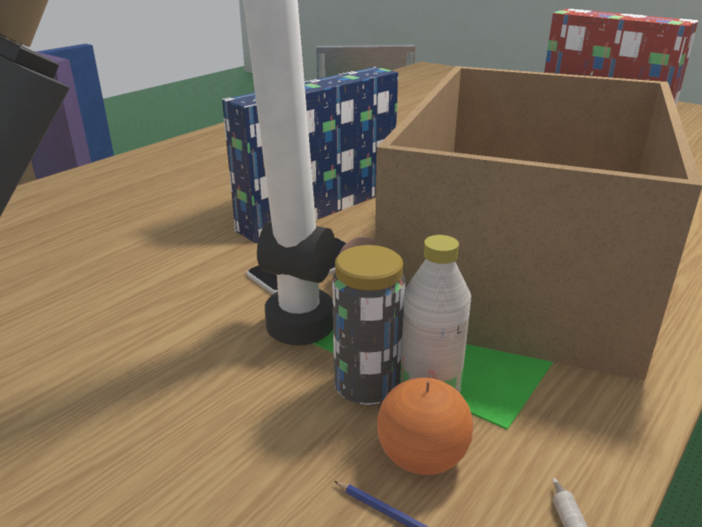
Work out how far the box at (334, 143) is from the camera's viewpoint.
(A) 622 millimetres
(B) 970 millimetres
(B)
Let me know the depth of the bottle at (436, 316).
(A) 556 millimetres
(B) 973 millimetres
(A)
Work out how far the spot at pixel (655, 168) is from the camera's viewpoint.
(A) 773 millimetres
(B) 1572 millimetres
(A)
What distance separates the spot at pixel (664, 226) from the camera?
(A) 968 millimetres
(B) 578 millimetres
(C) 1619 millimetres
(B)
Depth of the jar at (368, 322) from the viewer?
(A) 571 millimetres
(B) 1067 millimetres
(A)
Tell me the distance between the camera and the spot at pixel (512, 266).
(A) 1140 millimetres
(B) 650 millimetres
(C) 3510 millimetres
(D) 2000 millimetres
(B)
